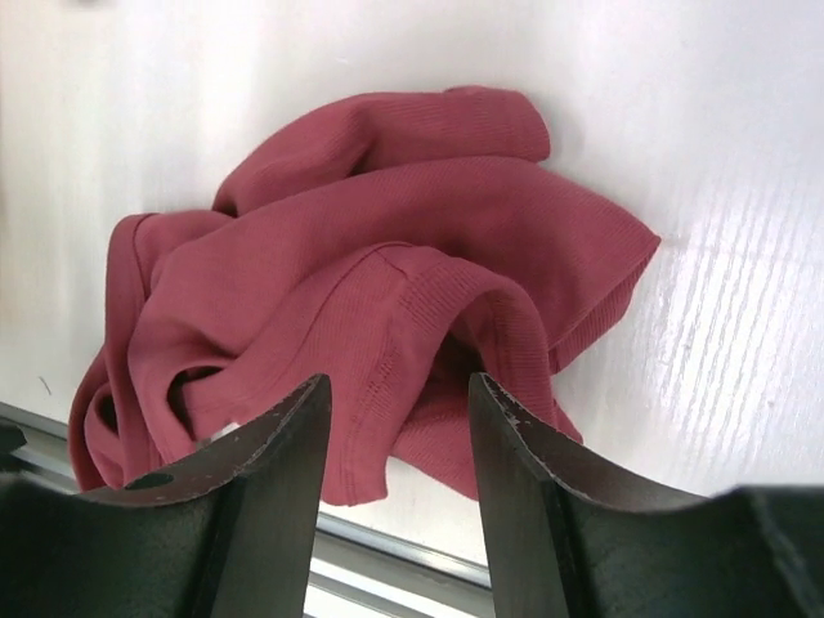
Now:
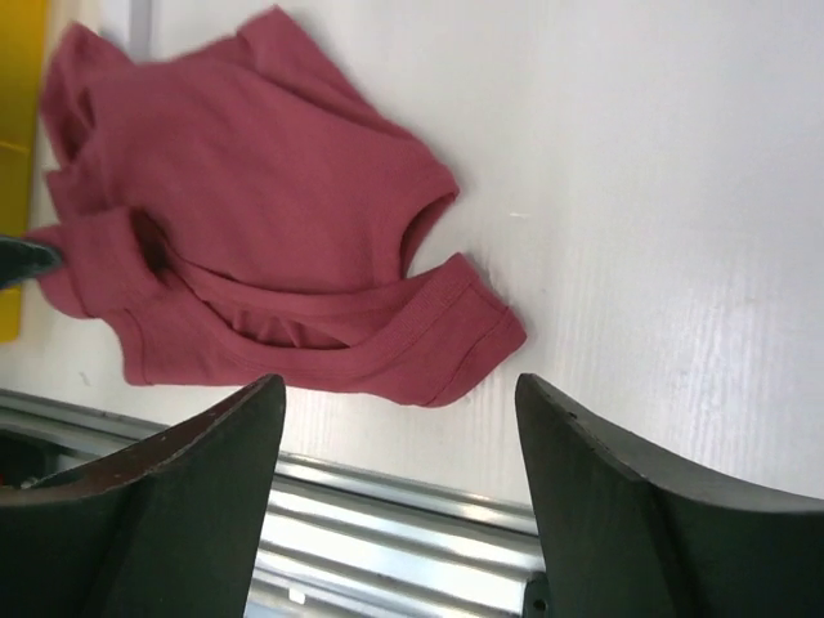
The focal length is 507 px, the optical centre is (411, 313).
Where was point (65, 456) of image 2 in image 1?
[30, 473]
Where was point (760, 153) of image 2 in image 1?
out of view
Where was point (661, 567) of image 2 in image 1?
on the gripper
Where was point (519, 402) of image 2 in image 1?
on the gripper
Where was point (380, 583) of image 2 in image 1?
out of view
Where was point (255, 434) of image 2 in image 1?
on the gripper
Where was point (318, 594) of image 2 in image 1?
out of view
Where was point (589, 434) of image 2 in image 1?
on the gripper
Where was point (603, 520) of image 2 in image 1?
on the gripper
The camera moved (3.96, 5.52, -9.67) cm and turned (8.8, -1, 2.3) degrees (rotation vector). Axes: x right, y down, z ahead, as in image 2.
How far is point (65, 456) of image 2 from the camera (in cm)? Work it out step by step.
Match in image 1: (30, 473)
Lens distortion: small
Without the rotation = (30, 473) rotated by (-8.8, 1, -2.3) degrees = (28, 577)
Shift in y = 577 - 456 = 121 px
Pixels from centre = 577 - 313 = 264 px
Depth = (focal length * move down - pixels from centre * move ahead) / shift = (507 * 5.52 - 264 * (-9.67)) / 121 = (2798.64 - (-2552.88)) / 121 = 5351.52 / 121 = 44.2 cm
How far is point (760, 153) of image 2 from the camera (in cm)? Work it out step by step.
Match in image 1: out of view, so can't triangulate
Depth ~ 25.8 cm
